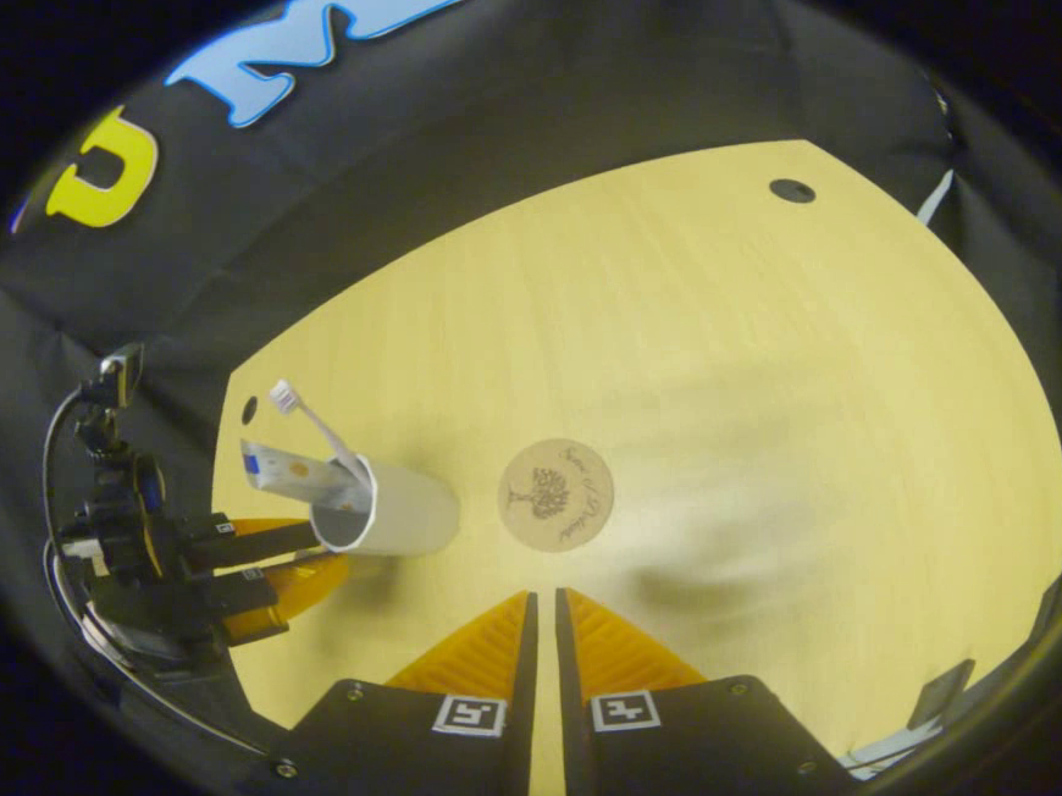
<question>Can you tell how far the round cork coaster is from the camera in cm? Don't use digits.</question>
<answer>thirty-two centimetres</answer>
<question>Compute the norm of the vector from the round cork coaster at (557, 484) to the white cup at (404, 526). I need it in cm. Don't use digits.</question>
<answer>twelve centimetres</answer>
<question>What depth does the camera see the white cup at in cm? Don't use digits.</question>
<answer>twenty-eight centimetres</answer>
<question>the round cork coaster how wide
I need it in cm. Don't use digits.</question>
<answer>nine centimetres</answer>
